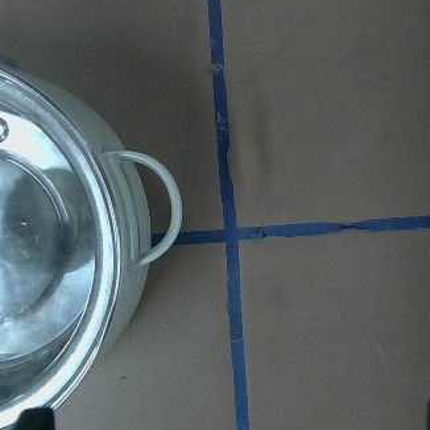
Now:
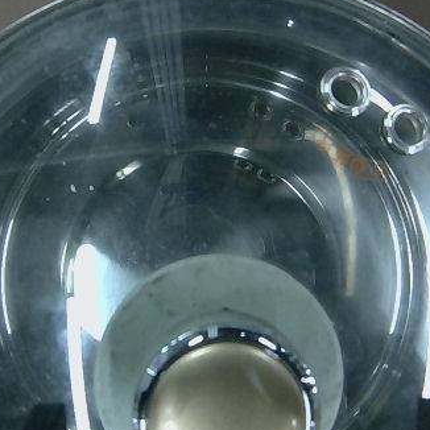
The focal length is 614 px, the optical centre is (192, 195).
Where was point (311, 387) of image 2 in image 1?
out of view
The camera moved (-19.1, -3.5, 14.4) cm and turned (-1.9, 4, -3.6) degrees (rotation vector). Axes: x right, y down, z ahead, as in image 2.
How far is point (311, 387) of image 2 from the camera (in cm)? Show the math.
Match in image 1: out of view, so can't triangulate
Depth ≈ 14.6 cm
